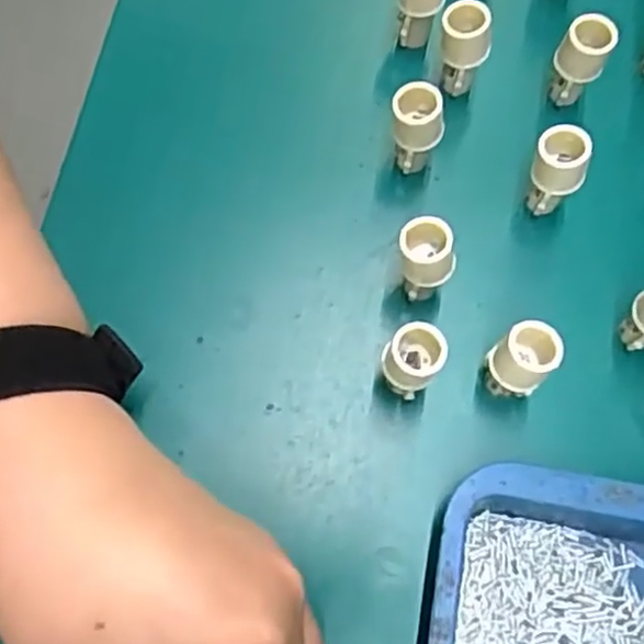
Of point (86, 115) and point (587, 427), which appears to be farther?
point (86, 115)

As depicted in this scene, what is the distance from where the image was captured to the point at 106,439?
0.723 ft

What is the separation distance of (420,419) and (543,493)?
2.17 inches

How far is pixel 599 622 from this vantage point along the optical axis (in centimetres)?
25.7

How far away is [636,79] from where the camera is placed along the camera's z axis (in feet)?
1.090

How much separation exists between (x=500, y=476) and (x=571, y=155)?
122mm

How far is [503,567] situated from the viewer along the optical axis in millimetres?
258

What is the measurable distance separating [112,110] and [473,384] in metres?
1.226

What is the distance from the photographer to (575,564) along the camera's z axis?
0.860 ft

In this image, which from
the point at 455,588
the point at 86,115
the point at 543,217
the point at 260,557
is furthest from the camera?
the point at 86,115

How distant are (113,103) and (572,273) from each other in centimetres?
122.1

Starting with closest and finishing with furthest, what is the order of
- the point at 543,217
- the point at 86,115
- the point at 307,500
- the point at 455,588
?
the point at 455,588 → the point at 307,500 → the point at 543,217 → the point at 86,115

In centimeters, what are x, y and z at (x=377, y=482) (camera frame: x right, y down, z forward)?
(2.1, 6.0, 27.5)

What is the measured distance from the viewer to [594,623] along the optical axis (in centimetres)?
25.7

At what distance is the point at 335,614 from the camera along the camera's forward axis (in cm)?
26.3

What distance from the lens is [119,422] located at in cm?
23.1

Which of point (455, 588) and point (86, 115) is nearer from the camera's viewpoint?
point (455, 588)

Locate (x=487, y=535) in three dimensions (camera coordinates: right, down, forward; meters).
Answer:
(0.058, 0.075, 0.260)

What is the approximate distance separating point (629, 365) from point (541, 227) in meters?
0.066

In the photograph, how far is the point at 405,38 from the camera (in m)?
0.326

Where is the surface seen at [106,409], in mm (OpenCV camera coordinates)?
(-67, 28, 231)

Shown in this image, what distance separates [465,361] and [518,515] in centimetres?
6.2

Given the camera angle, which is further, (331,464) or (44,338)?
(331,464)
